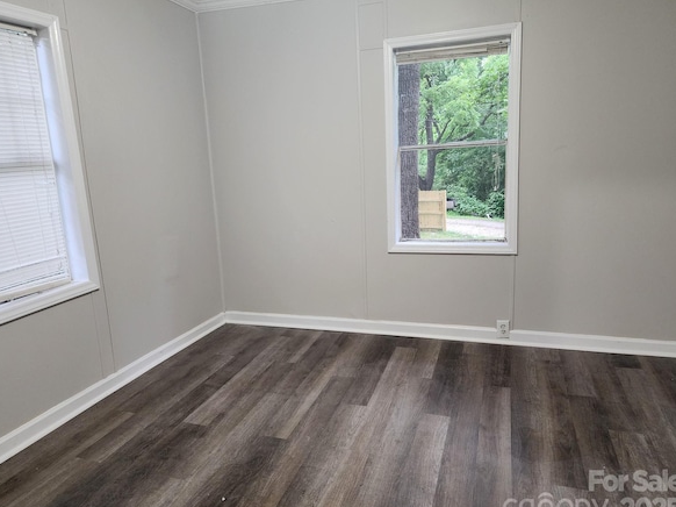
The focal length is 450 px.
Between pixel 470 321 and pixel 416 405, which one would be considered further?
pixel 470 321

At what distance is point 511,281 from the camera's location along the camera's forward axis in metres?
3.39

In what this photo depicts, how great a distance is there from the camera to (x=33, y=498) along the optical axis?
6.66ft

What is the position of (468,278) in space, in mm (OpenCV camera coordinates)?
(1006, 193, 3491)

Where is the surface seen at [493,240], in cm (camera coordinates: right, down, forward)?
(118, -10, 346)

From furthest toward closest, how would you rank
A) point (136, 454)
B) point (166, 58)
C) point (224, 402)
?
point (166, 58)
point (224, 402)
point (136, 454)

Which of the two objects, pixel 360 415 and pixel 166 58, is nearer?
pixel 360 415

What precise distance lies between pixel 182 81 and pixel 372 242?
1972mm

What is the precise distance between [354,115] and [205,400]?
7.63ft

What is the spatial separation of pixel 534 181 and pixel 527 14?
1111mm

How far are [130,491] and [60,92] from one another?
7.10ft

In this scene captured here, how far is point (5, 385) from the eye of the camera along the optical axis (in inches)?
91.1

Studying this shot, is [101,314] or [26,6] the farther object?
[101,314]

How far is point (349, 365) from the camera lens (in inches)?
127

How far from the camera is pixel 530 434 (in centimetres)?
234

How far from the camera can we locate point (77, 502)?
199 cm

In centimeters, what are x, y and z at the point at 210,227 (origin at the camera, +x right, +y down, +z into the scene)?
(-112, -23, 399)

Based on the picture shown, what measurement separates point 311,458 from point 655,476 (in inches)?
61.4

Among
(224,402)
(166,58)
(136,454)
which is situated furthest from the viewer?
(166,58)

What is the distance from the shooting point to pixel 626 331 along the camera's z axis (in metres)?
3.22

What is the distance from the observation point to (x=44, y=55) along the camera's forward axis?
255 cm

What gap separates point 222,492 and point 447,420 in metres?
1.23

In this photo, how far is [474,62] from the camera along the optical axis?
130 inches
